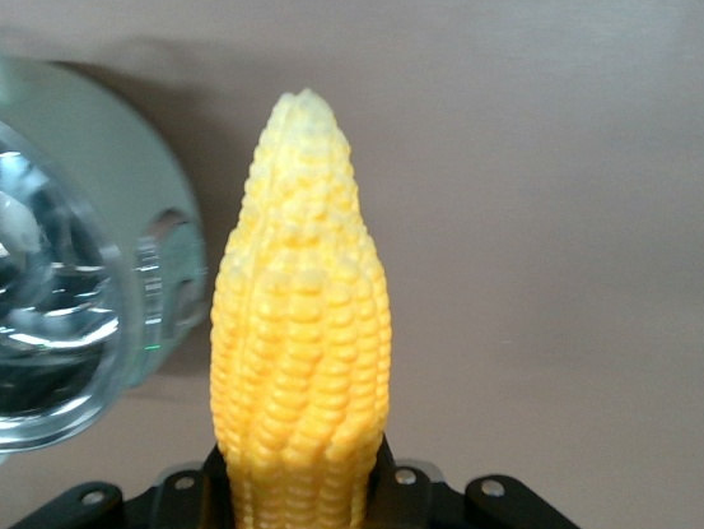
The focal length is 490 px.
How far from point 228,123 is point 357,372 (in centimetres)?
29.9

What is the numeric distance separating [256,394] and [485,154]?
0.301m

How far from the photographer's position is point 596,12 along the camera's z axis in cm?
31.5

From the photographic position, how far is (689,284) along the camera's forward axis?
0.390 metres

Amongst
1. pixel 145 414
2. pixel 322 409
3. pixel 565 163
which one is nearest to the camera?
pixel 322 409

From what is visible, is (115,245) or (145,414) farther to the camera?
(145,414)

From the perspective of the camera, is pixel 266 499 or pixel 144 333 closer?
pixel 266 499

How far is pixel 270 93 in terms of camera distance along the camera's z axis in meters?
0.347

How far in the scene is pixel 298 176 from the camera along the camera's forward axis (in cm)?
9.8

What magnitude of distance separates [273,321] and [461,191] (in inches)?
11.74

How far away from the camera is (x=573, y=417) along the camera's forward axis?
45.1 cm

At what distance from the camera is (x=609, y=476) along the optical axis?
0.477 metres

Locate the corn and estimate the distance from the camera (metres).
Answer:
[301, 329], 0.096 metres

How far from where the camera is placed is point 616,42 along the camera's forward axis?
0.321 metres

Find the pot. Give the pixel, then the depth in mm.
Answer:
(19, 315), 345 mm

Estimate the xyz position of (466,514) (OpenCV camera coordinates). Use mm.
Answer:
(25, 55, 110)

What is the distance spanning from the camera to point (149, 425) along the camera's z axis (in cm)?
48.5

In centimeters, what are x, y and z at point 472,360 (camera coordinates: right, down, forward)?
(10.5, 8.3, 43.2)

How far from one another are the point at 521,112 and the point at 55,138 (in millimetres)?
292
